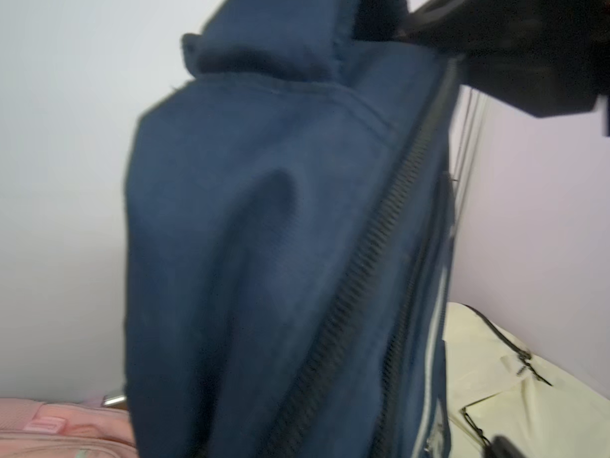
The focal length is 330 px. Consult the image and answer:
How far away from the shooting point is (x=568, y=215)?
52.0cm

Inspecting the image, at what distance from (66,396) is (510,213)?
0.807 meters

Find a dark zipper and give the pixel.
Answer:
(369, 259)

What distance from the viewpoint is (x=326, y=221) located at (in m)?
0.072

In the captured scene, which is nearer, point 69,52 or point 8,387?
point 69,52

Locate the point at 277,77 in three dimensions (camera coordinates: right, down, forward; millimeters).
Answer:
(-6, -36, 88)

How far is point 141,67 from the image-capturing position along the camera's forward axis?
0.453m

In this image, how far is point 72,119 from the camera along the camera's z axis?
44.7cm

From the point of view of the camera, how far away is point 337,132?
7.8 cm

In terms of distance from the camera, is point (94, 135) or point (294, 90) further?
point (94, 135)

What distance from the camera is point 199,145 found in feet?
0.270

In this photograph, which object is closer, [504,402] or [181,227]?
[181,227]

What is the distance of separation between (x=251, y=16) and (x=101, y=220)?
47.7cm

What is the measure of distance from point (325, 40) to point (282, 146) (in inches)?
1.11

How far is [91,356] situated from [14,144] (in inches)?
11.40

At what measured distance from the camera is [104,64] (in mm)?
440

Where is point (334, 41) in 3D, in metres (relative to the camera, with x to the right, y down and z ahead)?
(0.008, -0.043, 0.082)

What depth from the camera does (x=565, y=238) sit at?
526mm
